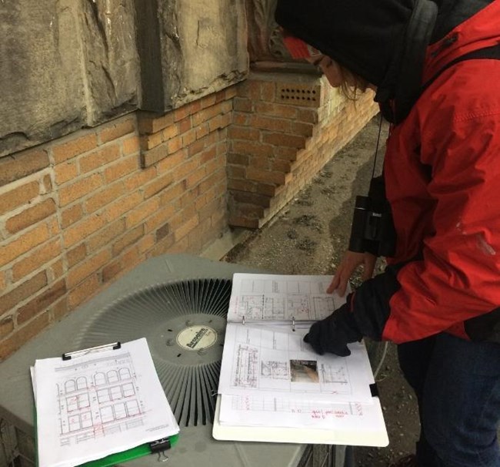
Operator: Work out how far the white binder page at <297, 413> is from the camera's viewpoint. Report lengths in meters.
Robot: Approximately 1.416 m
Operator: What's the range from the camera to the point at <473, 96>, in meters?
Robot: Approximately 1.313 m
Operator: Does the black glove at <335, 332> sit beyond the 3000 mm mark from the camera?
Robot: No
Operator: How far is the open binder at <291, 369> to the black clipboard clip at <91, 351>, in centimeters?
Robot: Approximately 38.5 cm
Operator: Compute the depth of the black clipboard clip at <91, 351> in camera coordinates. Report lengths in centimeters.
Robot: Approximately 154.5 cm
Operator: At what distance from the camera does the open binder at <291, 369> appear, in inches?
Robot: Approximately 60.1 in
